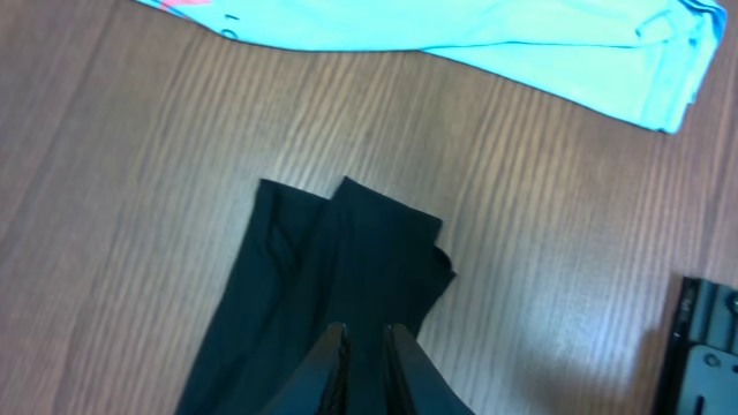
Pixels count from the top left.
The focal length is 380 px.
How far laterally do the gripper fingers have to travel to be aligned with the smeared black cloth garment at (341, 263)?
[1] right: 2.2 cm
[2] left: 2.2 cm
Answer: [2]
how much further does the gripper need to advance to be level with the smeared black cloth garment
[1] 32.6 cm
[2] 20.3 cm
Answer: [2]
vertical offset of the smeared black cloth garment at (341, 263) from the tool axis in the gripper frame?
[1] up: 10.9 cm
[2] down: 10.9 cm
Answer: [2]
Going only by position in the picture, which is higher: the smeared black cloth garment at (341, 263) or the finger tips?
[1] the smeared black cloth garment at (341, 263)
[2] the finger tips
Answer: [1]
